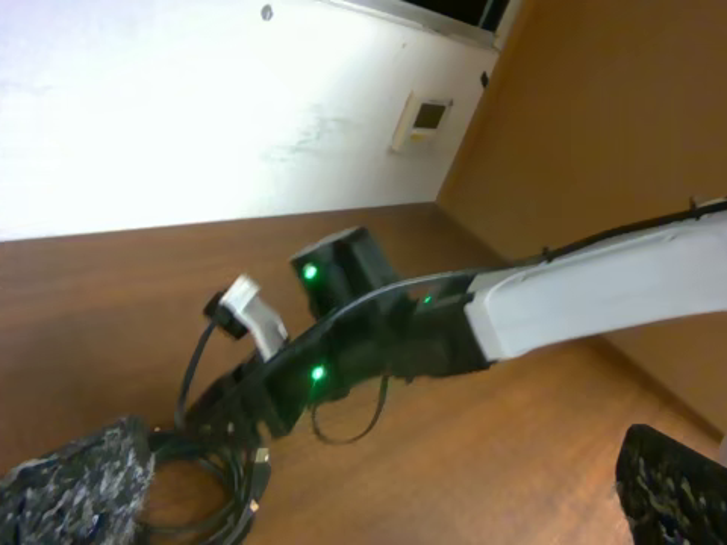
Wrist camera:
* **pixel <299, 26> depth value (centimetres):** 69.6
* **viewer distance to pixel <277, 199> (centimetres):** 88.1
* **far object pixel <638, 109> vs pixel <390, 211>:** pixel <390, 211>
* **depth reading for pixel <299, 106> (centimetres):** 78.3
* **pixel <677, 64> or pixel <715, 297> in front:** pixel <715, 297>
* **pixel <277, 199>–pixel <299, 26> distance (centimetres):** 29.1
